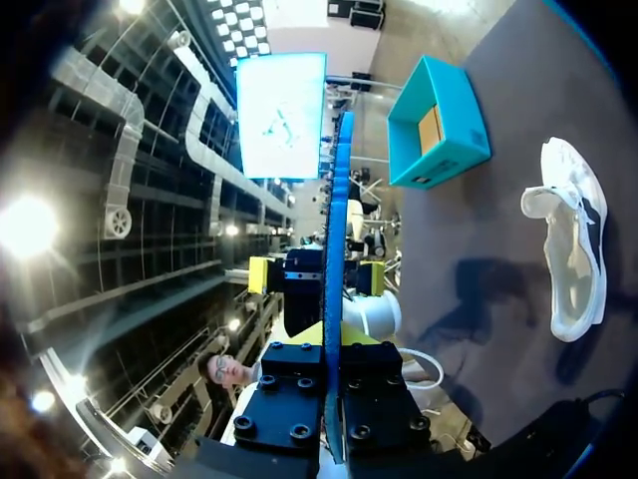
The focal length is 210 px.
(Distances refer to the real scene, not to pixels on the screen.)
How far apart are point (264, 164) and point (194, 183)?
367.0cm

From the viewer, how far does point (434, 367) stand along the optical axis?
542 mm

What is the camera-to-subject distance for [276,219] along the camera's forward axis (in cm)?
694.0

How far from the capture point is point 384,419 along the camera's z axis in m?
0.048

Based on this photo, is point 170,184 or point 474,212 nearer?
point 474,212

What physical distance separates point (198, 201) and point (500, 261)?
5.368 m

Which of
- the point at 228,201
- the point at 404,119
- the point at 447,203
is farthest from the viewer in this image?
the point at 228,201

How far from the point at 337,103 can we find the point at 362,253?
207.74 inches

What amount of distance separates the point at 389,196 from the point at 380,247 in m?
0.910

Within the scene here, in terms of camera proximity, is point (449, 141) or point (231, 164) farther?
point (231, 164)

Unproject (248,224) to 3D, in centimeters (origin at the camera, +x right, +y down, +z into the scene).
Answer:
(-272.3, -68.7, 638.7)

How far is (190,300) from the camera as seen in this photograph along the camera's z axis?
12.672ft

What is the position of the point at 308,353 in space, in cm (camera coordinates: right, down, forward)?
(-1.0, 4.4, 7.6)

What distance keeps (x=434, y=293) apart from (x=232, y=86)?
20.831 feet

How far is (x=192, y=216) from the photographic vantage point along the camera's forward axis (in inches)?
162.75

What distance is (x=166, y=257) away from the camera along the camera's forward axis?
3.430 m

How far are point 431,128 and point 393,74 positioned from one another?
3636 mm

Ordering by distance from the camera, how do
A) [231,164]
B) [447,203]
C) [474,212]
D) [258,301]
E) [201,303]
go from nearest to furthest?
[474,212]
[447,203]
[201,303]
[231,164]
[258,301]

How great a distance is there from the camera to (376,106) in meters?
3.892

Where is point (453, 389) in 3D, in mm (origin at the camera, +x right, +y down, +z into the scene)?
(337, 406, 414)

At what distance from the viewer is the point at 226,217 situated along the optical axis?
17.852ft

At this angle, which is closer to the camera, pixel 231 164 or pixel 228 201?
pixel 231 164

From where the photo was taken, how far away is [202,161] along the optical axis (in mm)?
3883
